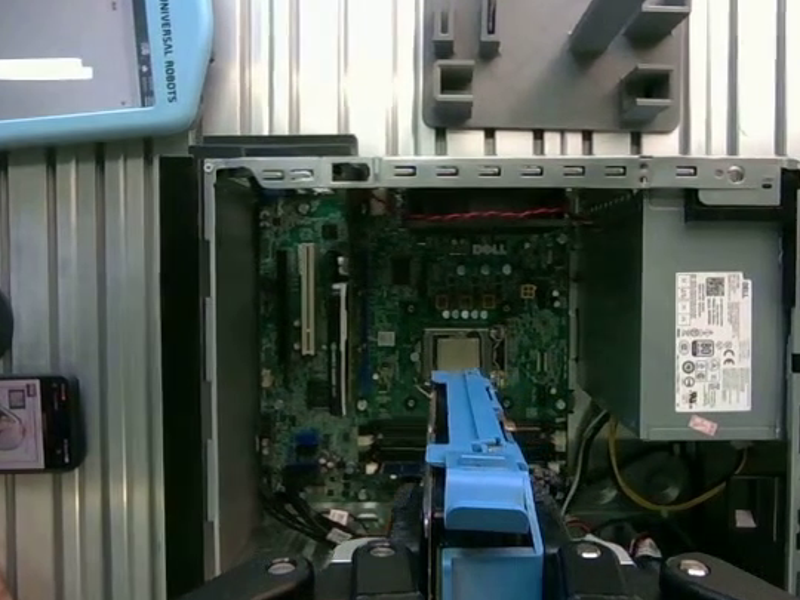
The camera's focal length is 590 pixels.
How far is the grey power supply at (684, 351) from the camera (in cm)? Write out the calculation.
True size ~ 13.5 cm
Edge pixels: (684, 194), (684, 439)
Size in pixels = 439 - 194 = 245 px
Distance from the camera = focal length * true size / size in pixels = 590 * 13.5 / 245 = 32.5 cm
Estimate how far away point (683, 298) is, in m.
0.321
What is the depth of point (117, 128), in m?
0.437
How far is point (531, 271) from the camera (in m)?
0.461
